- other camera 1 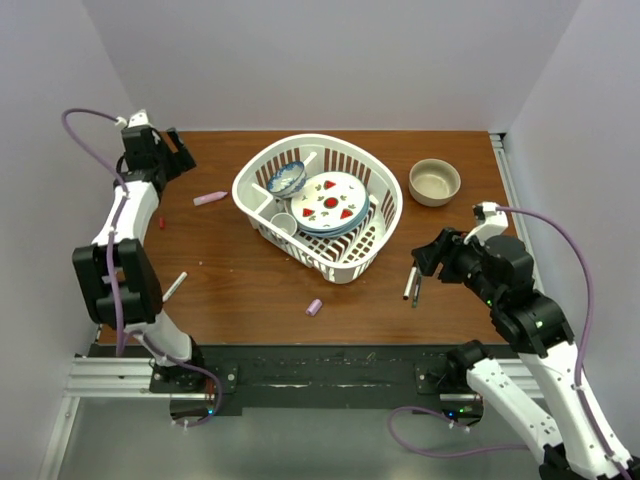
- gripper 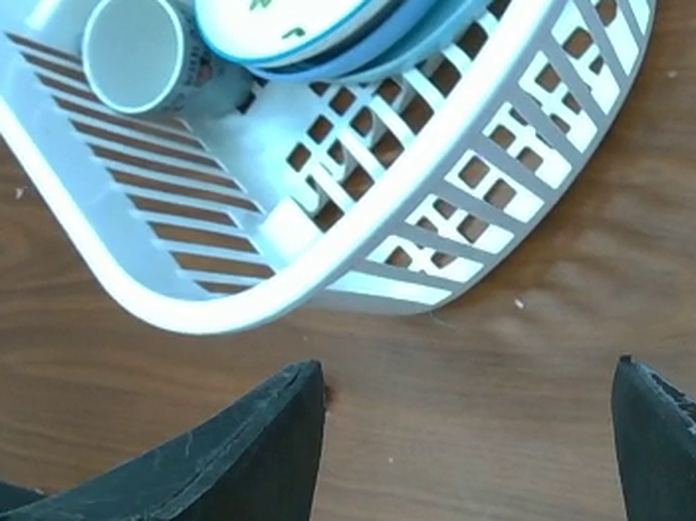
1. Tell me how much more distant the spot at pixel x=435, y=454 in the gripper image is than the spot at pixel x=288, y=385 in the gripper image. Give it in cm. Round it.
Measured from the camera, the spot at pixel x=435, y=454 in the gripper image sits behind the spot at pixel x=288, y=385 in the gripper image by 28 centimetres.
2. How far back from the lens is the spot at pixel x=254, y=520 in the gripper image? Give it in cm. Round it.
Relative to the camera, the spot at pixel x=254, y=520 in the gripper image sits at a depth of 11 centimetres.
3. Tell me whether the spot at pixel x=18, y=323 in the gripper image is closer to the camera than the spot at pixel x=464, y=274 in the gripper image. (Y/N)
N.
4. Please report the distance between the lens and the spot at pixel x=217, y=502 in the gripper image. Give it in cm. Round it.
Relative to the camera, the spot at pixel x=217, y=502 in the gripper image sits at a depth of 9 centimetres.
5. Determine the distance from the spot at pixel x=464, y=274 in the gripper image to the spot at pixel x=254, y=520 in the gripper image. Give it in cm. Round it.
The distance separating the spot at pixel x=464, y=274 in the gripper image and the spot at pixel x=254, y=520 in the gripper image is roughly 29 centimetres.
